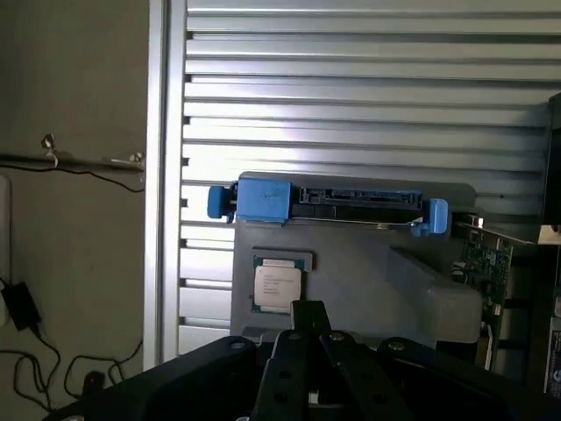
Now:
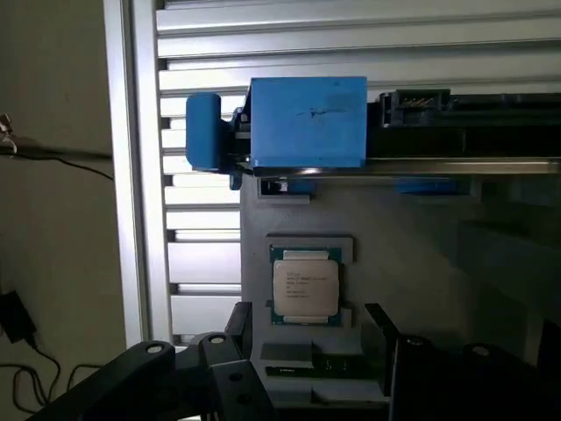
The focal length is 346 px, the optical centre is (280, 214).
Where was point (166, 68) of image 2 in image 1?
[189, 123]
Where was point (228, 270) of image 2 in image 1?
[223, 271]
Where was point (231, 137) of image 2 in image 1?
[228, 202]
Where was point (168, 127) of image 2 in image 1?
[187, 164]
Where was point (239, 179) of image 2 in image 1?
[232, 216]
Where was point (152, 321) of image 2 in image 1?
[164, 305]
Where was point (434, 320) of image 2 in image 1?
[369, 317]
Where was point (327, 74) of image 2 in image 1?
[302, 136]
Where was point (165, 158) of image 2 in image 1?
[183, 187]
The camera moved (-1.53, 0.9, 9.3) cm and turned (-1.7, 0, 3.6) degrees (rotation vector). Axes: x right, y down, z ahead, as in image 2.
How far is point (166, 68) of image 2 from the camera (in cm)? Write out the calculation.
Same point in image 1: (189, 123)
Lens distortion: small
With the camera's turn undone = (189, 123) rotated by (1.7, 0, -3.6) degrees = (182, 118)
Parallax in y = 118 − 68 = 50 px
Pixels from centre = 118 − 214 = -96 px
Depth = (focal length × move down − pixels from centre × move ahead) / parallax = (346 × 0.9 − (-96) × 9.3) / 50 = (311.4 − (-892.8)) / 50 = 1204.2 / 50 = 24.1 cm
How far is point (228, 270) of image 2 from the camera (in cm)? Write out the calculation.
Same point in image 1: (223, 271)
Lens distortion: small
With the camera's turn undone = (223, 271) rotated by (1.7, 0, -3.6) degrees = (227, 264)
Parallax in y = 264 − 270 = -6 px, too small to triangulate
Estimated depth ≈ 24.9 cm
